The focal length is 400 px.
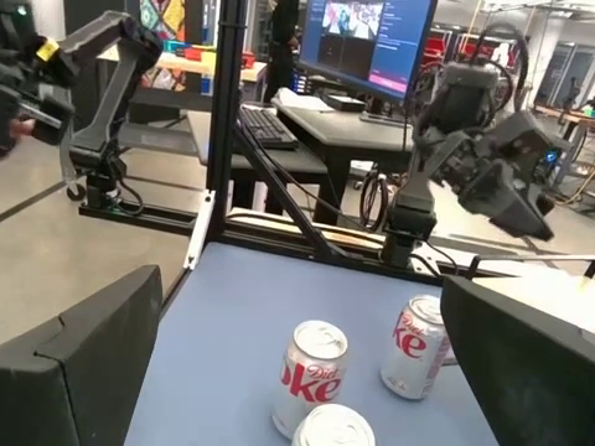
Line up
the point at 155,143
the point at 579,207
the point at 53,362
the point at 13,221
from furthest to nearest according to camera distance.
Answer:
1. the point at 579,207
2. the point at 155,143
3. the point at 13,221
4. the point at 53,362

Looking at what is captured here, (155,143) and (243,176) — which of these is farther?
(155,143)

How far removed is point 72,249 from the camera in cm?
213.7

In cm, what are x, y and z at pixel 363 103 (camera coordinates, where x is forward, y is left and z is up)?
(161.6, -26.1, 47.6)

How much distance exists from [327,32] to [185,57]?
1.382 m

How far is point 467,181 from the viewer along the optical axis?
18.31 inches

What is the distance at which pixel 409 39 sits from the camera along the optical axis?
105.6cm

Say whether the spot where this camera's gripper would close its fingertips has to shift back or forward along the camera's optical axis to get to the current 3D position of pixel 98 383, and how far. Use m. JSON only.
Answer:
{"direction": "back", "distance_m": 0.041}

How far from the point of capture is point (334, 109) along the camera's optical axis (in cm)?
157.1

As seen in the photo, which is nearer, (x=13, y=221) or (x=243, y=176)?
(x=243, y=176)

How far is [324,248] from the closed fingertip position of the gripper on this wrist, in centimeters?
66.8

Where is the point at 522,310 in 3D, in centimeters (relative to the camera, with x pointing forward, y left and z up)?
(8.8, -4.8, -1.9)

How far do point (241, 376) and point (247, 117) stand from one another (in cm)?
112.1

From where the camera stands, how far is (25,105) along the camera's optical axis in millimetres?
437

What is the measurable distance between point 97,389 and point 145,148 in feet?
10.649

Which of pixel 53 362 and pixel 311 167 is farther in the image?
pixel 311 167

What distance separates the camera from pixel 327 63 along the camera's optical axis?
1452 millimetres

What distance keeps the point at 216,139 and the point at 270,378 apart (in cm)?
41.0

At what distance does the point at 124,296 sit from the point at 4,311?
1.982 m

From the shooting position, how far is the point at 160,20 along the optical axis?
11.215 feet

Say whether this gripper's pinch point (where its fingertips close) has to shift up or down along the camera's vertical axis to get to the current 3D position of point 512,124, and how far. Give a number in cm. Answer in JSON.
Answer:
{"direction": "up", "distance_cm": 13.4}

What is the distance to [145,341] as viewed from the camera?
3.52 inches

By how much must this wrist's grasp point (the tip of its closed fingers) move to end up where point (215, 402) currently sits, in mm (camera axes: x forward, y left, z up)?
(342, 99, -186)

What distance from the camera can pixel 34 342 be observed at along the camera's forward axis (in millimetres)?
62

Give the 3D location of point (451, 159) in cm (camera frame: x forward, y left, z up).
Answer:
(47.2, -17.6, 7.3)

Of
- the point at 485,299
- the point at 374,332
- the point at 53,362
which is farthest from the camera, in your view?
the point at 374,332

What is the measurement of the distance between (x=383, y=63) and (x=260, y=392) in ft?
3.266
